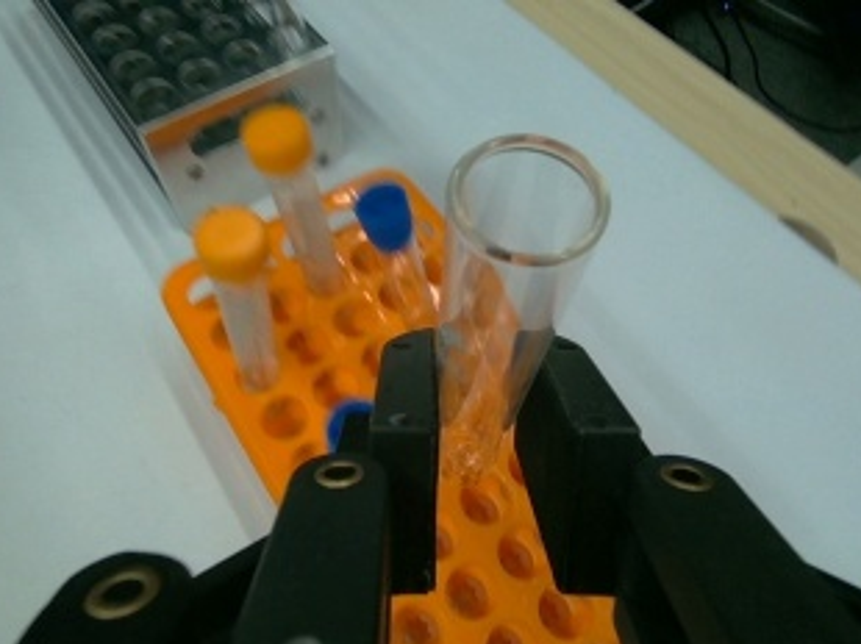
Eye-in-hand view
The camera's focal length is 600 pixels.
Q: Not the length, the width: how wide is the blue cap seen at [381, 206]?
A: 1.4 cm
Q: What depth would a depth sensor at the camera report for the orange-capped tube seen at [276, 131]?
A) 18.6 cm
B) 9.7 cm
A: A
